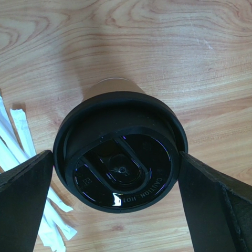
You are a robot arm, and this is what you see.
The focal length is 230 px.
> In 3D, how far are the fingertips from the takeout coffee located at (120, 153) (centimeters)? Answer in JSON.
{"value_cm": 1.7}
